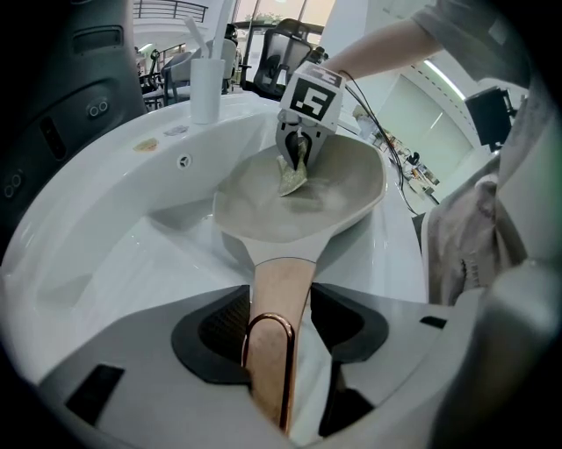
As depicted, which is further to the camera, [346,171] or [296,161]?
[296,161]

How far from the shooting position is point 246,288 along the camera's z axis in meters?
0.09

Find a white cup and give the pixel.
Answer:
(206, 89)

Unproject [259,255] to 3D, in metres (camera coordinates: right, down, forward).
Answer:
(-0.019, 0.032, 0.123)

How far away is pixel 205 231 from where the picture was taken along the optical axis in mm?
225

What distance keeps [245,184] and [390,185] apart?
1.023 ft

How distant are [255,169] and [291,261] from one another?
276 mm

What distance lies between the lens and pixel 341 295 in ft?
0.23

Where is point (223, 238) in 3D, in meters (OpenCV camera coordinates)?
(-0.100, 0.030, 0.223)

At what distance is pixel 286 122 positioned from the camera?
186 millimetres

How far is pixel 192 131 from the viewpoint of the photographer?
0.552 ft

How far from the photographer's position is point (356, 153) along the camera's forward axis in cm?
20.5

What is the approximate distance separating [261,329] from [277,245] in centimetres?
7.3

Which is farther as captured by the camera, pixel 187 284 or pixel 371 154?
pixel 371 154

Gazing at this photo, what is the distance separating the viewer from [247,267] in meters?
0.20

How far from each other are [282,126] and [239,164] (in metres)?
0.14

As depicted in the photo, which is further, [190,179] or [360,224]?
[190,179]

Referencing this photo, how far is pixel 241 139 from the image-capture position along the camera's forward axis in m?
0.27
